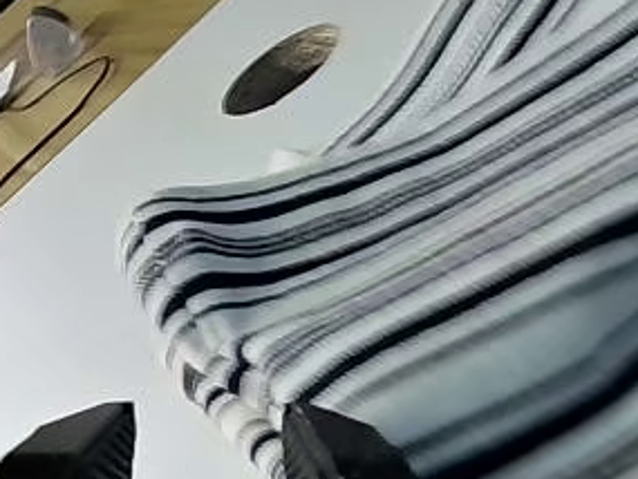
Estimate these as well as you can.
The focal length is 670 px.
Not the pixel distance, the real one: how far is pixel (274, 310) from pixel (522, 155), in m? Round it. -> around 0.07 m
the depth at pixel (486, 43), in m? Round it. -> around 0.23 m
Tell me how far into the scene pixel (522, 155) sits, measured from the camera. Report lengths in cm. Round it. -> around 18 cm
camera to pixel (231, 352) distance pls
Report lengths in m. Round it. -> around 0.17 m
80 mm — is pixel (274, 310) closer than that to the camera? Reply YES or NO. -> NO
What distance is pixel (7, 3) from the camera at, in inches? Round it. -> around 35 in
